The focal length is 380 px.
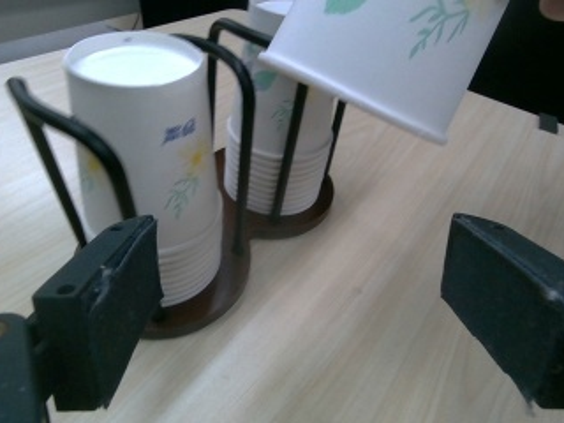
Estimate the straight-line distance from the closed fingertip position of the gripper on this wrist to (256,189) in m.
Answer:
0.149

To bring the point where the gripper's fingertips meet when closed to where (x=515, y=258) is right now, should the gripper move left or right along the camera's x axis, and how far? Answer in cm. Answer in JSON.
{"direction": "right", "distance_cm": 3.5}

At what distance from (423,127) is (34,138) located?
16.2cm

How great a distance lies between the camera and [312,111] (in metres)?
0.227

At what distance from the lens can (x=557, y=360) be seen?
2.34 inches

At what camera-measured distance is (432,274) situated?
0.271 meters

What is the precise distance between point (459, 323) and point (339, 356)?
0.085m

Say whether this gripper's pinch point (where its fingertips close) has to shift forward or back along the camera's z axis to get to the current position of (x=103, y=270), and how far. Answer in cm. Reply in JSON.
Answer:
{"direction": "back", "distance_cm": 4.6}

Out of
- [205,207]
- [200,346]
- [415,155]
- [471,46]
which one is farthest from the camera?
[415,155]

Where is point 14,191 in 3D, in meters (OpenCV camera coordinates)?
(-0.197, -0.015, 0.271)

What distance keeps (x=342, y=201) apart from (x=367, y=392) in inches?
5.98

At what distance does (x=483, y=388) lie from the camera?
21.5cm

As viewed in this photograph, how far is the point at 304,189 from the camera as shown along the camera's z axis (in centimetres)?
26.5

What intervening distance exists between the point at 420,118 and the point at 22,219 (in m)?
0.261

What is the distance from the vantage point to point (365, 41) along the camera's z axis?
10.9 cm

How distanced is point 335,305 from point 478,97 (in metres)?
0.406

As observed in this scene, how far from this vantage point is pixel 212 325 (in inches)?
8.56

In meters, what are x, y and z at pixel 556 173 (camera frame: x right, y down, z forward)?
(0.276, -0.038, 0.396)

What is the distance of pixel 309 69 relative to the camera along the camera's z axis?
115mm

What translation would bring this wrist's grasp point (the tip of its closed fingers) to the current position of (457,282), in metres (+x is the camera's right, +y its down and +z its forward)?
(0.033, 0.008, -0.031)

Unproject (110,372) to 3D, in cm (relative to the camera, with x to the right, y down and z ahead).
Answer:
(-3.0, 2.8, 6.4)

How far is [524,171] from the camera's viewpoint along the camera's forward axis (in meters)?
0.390

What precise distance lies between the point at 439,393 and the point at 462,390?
14 millimetres

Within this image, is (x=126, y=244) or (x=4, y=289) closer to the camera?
(x=126, y=244)

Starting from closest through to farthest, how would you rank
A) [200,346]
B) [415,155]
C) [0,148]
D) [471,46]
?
[471,46] → [200,346] → [0,148] → [415,155]

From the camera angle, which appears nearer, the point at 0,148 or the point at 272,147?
the point at 272,147

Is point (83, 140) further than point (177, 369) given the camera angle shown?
No
